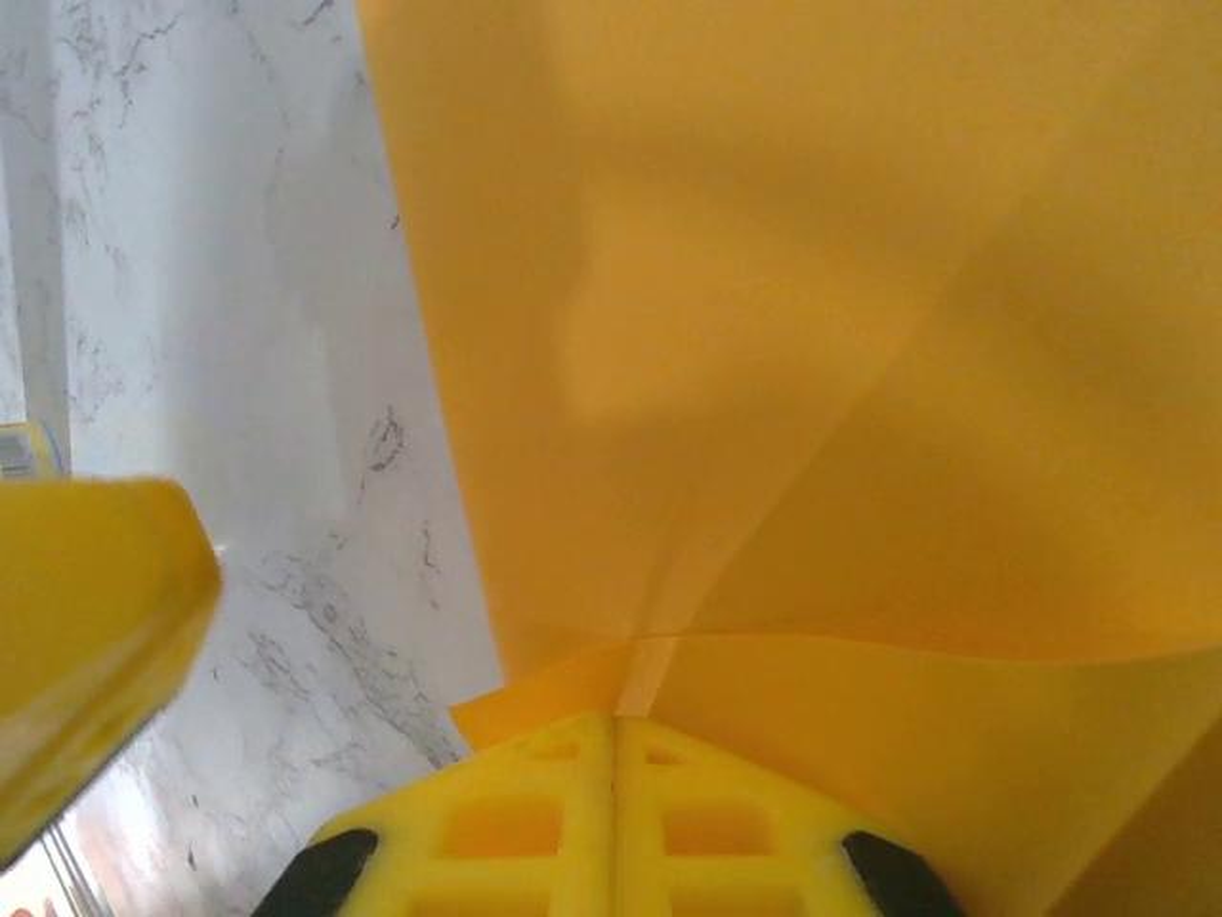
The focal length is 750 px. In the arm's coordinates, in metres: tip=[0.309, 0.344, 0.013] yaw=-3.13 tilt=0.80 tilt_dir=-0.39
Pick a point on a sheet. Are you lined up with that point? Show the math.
Sheet: at (802, 287)
Going straight down, the gripper lands at: (626, 749)
Error right in the image ~ 0.024 m
Error up in the image ~ 0.056 m
Image right, in the arm's axes = (cos(yaw), sin(yaw)) = (cos(-3.13), sin(-3.13)) = (-1.000, -0.012)
Image up, in the arm's axes = (-sin(yaw), cos(yaw)) = (0.012, -1.000)
Move = error right * image right + error up * image up = 0.024 * (-1.000, -0.012) + 0.056 * (0.012, -1.000) = (-0.023, -0.056) m
Goal = tip + move = (0.309, 0.344) + (-0.023, -0.056) = (0.286, 0.288) m
Distance to move = sqrt((-0.023)**2 + (-0.056)**2) = 0.061 m
Lined up (within 0.02 m)? 0.061 >= 0.02, so no
